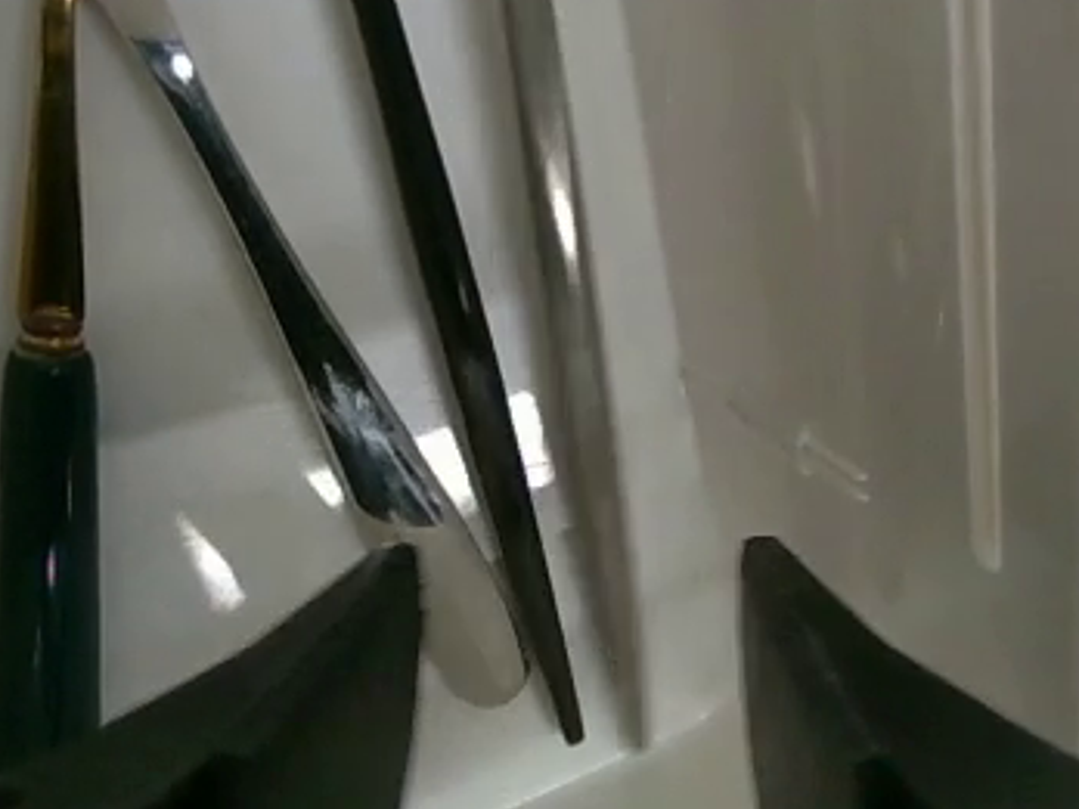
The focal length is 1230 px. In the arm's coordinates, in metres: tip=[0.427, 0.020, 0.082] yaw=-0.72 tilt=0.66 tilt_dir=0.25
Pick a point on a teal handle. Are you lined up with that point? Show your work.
Teal handle: pixel (48, 463)
Spot straight below the gripper: (481, 457)
Error right in the image ≈ -0.058 m
Error up in the image ≈ 0.010 m
Image right, in the arm's axes = (cos(yaw), sin(yaw)) = (cos(-0.72), sin(-0.72)) = (0.752, -0.659)
Image up, in the arm's axes = (-sin(yaw), cos(yaw)) = (0.659, 0.752)
Move = error right × image right + error up × image up = -0.058 × (0.752, -0.659) + 0.010 × (0.659, 0.752) = (-0.037, 0.046) m
Target = tip + move = (0.427, 0.020) + (-0.037, 0.046) = (0.390, 0.066) m
Length of the move = √((-0.037)² + 0.046²) = 0.059 m
Lined up (within 0.02 m)? 0.059 ≥ 0.02, so no
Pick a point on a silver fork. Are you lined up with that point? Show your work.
Silver fork: pixel (401, 500)
Spot straight below the gripper: (481, 457)
Error right in the image ≈ -0.012 m
Error up in the image ≈ -0.006 m
Image right, in the arm's axes = (cos(yaw), sin(yaw)) = (cos(-0.72), sin(-0.72)) = (0.752, -0.659)
Image up, in the arm's axes = (-sin(yaw), cos(yaw)) = (0.659, 0.752)
Move = error right × image right + error up × image up = -0.012 × (0.752, -0.659) + (-0.006) × (0.659, 0.752) = (-0.013, 0.003) m
Target = tip + move = (0.427, 0.020) + (-0.013, 0.003) = (0.414, 0.023) m
Length of the move = √((-0.013)² + 0.003²) = 0.013 m
Lined up (within 0.02 m)? 0.013 < 0.02, so yes
